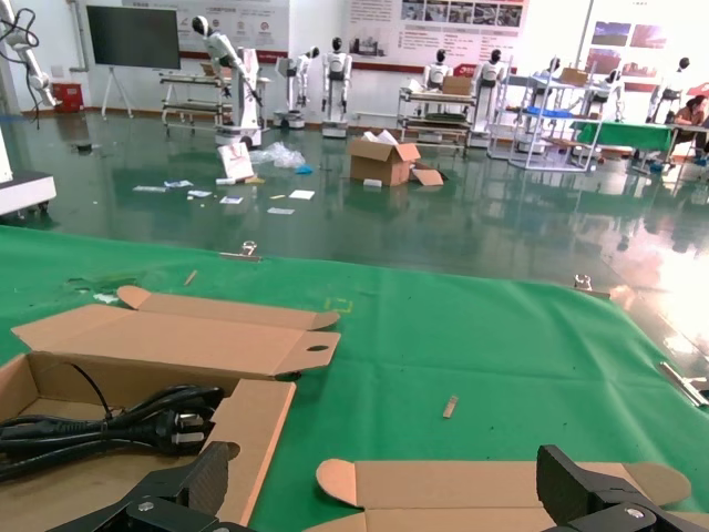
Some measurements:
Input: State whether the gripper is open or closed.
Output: The gripper is open, with its two black jaws spread wide apart.
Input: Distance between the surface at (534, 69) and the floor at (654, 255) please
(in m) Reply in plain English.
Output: It comes to 3.17 metres.
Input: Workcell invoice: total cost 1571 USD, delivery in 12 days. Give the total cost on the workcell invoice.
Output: The total cost is 1571 USD.
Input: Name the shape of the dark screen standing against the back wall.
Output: The screen is rectangular.
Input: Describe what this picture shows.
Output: Open cardboard boxes, one holding a black power cable, sit on a green-covered table in front of a black gripper, with several humanoid-looking robots, carts and scattered papers on the shiny green floor beyond.
